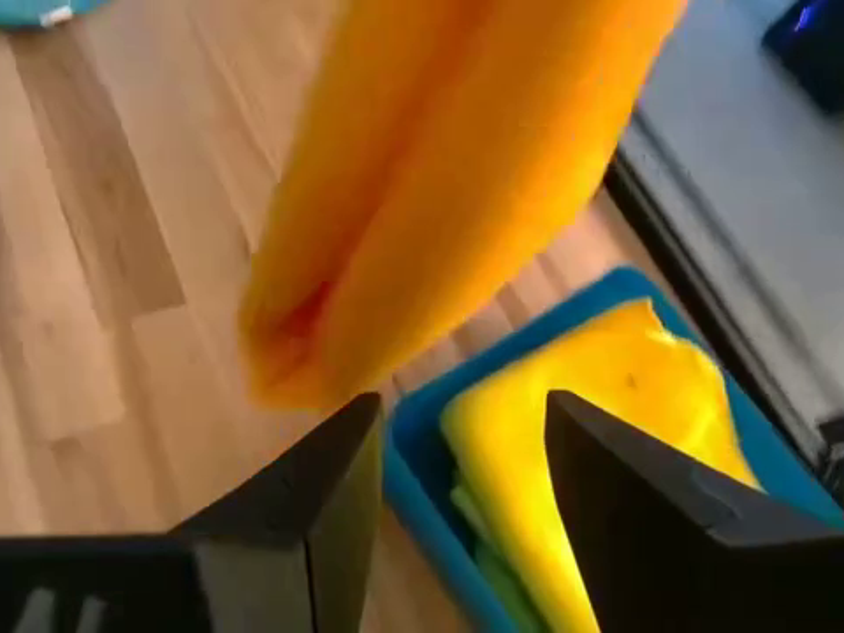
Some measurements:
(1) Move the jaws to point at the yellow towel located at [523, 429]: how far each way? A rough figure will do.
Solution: Right 0.04 m and down 0.09 m.
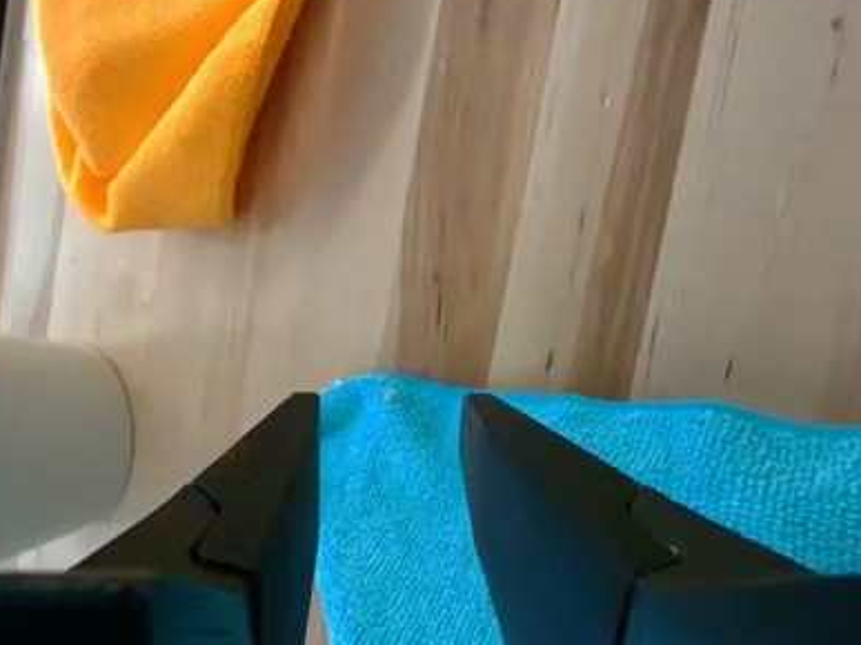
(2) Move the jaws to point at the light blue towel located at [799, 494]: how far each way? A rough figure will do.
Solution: Right 0.08 m and down 0.03 m.
